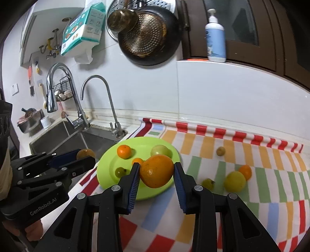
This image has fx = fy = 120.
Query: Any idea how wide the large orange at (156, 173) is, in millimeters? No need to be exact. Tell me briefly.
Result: 35 mm wide.
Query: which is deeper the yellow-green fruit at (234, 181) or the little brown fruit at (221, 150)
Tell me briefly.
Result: The little brown fruit, it's more distant.
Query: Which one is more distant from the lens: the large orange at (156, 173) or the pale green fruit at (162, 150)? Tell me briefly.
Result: The pale green fruit, I'd say.
